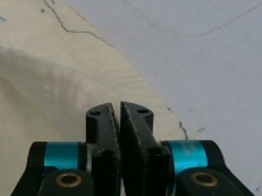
How far into the scene is the point at [171, 151], counting from the camera? Answer in inches. Number only.
Answer: 3.3
How far is the point at [229, 73] from where the picture was taken? Answer in inches. Number only.
Answer: 8.4
Quick check: how far is the point at [117, 52] from the point at [93, 158]? Answer in inches. Number only.
Answer: 5.6
In terms of distance to the camera, which is greater: the point at [44, 133] or the point at [192, 162]?
Answer: point at [44, 133]
Which is closer to the camera if you compare the point at [93, 158] and the point at [117, 52]?
Answer: point at [93, 158]
Quick check: how far is the point at [229, 73] from the point at [44, 133]? Answer in inches. Number only.
Answer: 4.9
Guess how far the point at [117, 36] is from the lens. Answer in inches. Number only.
Answer: 9.2
How far apart, point to point, are the point at [171, 151] and the point at [117, 36]? Answer in inches. Number only.
Answer: 6.4
